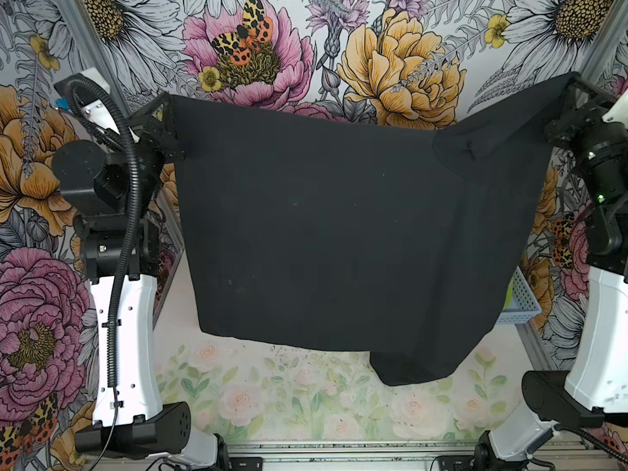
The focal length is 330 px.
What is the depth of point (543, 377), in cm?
50.3
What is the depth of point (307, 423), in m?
0.83
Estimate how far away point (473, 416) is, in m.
0.84
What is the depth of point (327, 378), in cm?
90.9
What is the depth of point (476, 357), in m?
0.95
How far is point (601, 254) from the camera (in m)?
0.38
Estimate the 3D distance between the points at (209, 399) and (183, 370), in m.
0.12
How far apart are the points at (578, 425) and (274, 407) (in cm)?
64.7
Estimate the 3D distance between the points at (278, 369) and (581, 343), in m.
0.70
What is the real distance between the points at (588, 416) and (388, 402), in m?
0.50
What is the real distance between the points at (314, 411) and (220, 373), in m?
0.28
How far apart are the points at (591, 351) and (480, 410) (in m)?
0.50
